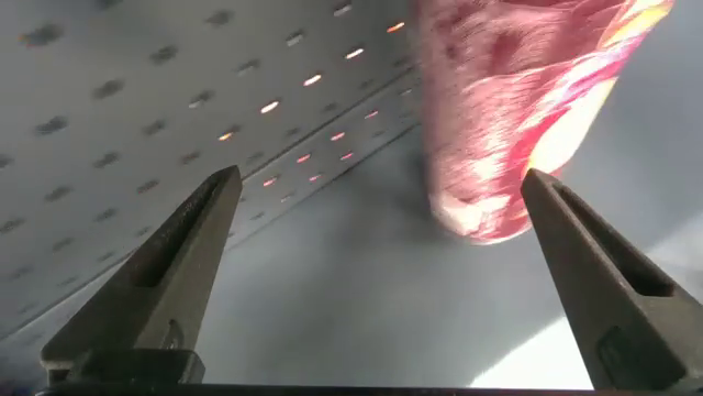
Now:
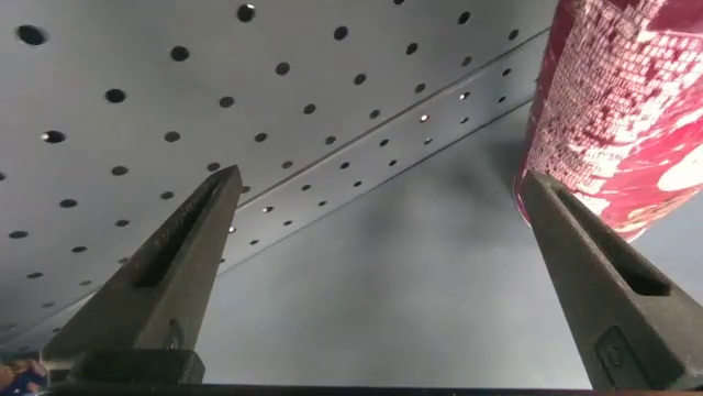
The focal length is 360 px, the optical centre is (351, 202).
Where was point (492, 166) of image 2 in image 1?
[407, 170]
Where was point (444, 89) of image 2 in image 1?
[354, 107]
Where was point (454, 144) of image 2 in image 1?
[374, 154]
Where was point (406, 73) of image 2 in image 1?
[317, 94]
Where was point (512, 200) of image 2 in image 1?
[424, 198]
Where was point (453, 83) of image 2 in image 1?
[361, 101]
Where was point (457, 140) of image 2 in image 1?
[376, 150]
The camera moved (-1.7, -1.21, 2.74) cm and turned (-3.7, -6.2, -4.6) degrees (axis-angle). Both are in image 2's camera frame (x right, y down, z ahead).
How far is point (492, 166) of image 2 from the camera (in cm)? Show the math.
Match in image 1: (407, 170)
Lens distortion: small
Without the rotation = (407, 170) rotated by (3.7, 6.2, 4.6) degrees = (452, 152)
Disparity in x = 452 − 492 = -40 px
Pixels from centre = 452 − 351 = 101 px
Depth = (focal length × move right − pixels from centre × move ahead) ÷ disparity = (360 × (-1.7) − 101 × 2.74) ÷ (-40) = (-612 − 276.74) ÷ (-40) = -888.74 ÷ (-40) = 22.2 cm
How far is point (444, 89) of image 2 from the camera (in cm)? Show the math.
Match in image 1: (354, 107)
Lens distortion: small
Without the rotation = (354, 107) rotated by (3.7, 6.2, 4.6) degrees = (402, 83)
Disparity in x = 402 − 444 = -42 px
Pixels from centre = 402 − 351 = 51 px
Depth = (focal length × move right − pixels from centre × move ahead) ÷ disparity = (360 × (-1.7) − 51 × 2.74) ÷ (-42) = (-612 − 139.74) ÷ (-42) = -751.74 ÷ (-42) = 17.9 cm
